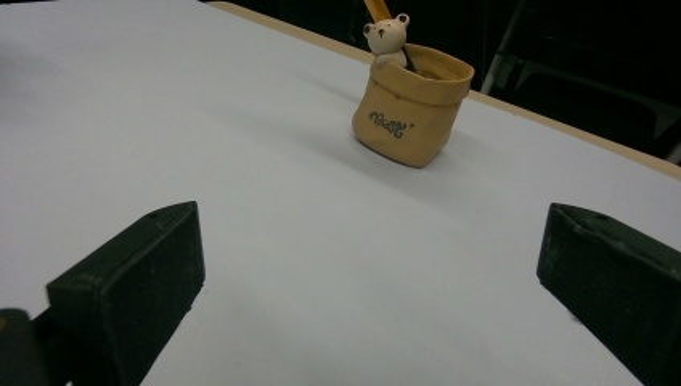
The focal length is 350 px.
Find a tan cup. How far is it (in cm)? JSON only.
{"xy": [405, 114], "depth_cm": 26.4}
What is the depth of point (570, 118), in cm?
97.6
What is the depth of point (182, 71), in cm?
37.7
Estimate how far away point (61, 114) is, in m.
0.285
